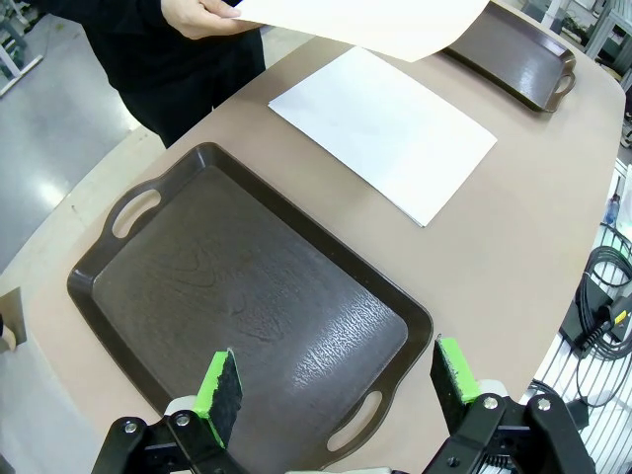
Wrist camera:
distance the surface at [465, 43] and the surface at [224, 374]
Answer in mm. Write numbers in words.
Seven hundred twenty-two millimetres.

Estimate the distance from the camera to the surface at [158, 60]. Answer in mm. Write numbers in words.
Five hundred fifty-nine millimetres.

distance from camera to the surface at [465, 43] (mm)? Write numbers in words.
Five hundred ninety millimetres.

distance from camera to the surface at [224, 374] (mm)? Write numbers in words.
One hundred twenty-three millimetres.

What's the spatial distance between the surface at [428, 100] and the surface at [483, 61] (mm)? Write numbers in words.
One hundred eighty-four millimetres.

What depth would a depth sensor at the camera report for the surface at [428, 100] (mm)? Write numbers in words.
Five hundred thirty-two millimetres.

What's the z-distance of the surface at [483, 61] from the camera (mm)? Write numbers in words.
Five hundred seventy-two millimetres.

